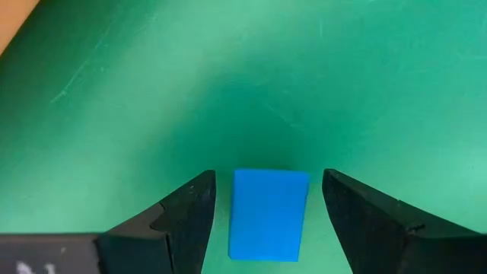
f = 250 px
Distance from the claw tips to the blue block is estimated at two centimetres.
